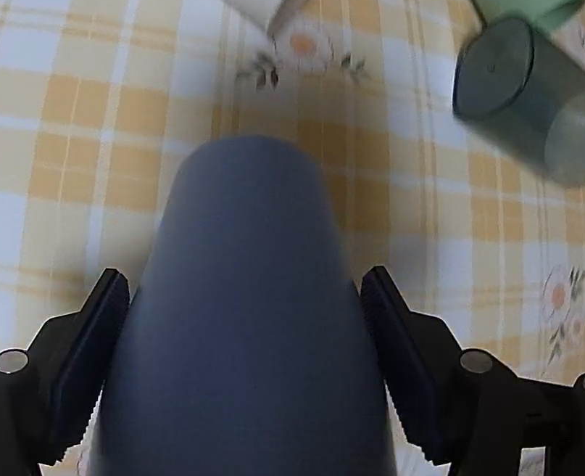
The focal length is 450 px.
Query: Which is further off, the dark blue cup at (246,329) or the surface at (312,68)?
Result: The farther one is the surface at (312,68).
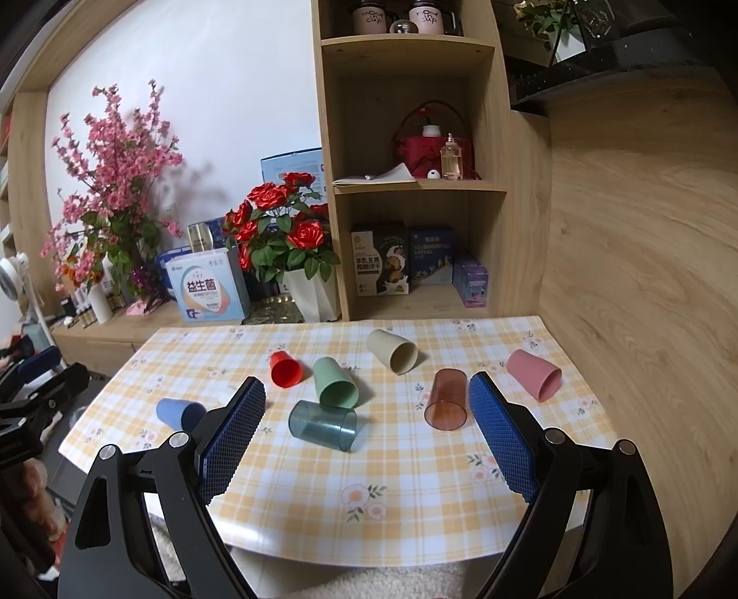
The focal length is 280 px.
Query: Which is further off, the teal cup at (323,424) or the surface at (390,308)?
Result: The farther one is the surface at (390,308).
